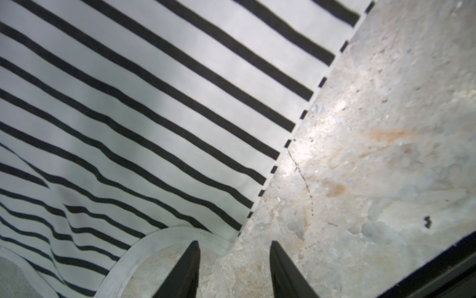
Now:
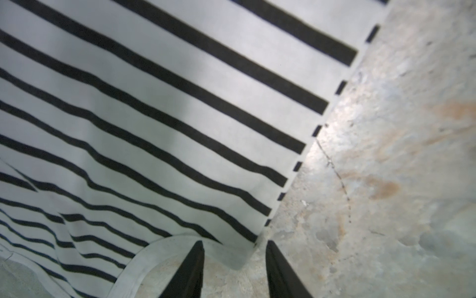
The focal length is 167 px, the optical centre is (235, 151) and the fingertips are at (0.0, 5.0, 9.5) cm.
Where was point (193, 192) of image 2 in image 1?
[191, 187]
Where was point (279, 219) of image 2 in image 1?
[259, 212]
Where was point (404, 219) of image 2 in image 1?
[351, 213]
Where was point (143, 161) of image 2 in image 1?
[150, 160]
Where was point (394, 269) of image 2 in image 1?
[346, 254]
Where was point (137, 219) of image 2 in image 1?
[138, 212]
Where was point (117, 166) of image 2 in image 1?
[127, 163]
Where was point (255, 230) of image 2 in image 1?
[240, 220]
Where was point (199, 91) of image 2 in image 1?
[200, 107]
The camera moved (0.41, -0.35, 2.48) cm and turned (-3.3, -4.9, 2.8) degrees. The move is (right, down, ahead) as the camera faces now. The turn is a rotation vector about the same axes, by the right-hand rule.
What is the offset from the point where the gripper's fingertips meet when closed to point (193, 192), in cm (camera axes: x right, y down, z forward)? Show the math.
Match in image 1: (191, 187)
Lens distortion: small
Without the rotation = (191, 187) rotated by (3.3, 4.9, -2.8) degrees = (208, 178)
Shift in x = 208 - 193 = 15 px
Pixels from centre = 208 - 235 = -27 px
Depth = (focal length * move right - pixels from centre * move ahead) / shift = (167 * 0.41 - (-27) * 2.48) / 15 = (68.47 - (-66.96)) / 15 = 135.43 / 15 = 9.0 cm
Right of the camera = (x - centre x) * depth / focal length = (193 - 235) * 9.0 / 167 = -2.3 cm
Down from the camera = (y - centre y) * depth / focal length = (192 - 151) * 9.0 / 167 = 2.2 cm
From the fingertips = (right, down, depth) - fingertips = (-2.3, 2.2, 9.0) - (0.0, 5.0, 9.5) = (-2.3, -2.8, -0.5) cm
Between the fingers? no
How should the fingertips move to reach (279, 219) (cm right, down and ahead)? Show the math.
Match in image 1: (259, 212)
Lens distortion: small
Without the rotation = (259, 212) rotated by (3.3, 4.9, -2.8) degrees = (276, 201)
Shift in y = 201 - 219 = -18 px
Pixels from centre = 201 - 151 = 50 px
Depth = (focal length * move down - pixels from centre * move ahead) / shift = (167 * (-0.35) - 50 * 2.48) / (-18) = (-58.45 - 124) / (-18) = -182.45 / (-18) = 10.1 cm
Right of the camera ~ 2.6 cm
Down from the camera ~ 3.9 cm
From the fingertips = (right, down, depth) - fingertips = (2.6, 3.9, 10.1) - (0.0, 5.0, 9.5) = (2.6, -1.1, 0.6) cm
Between the fingers? maybe
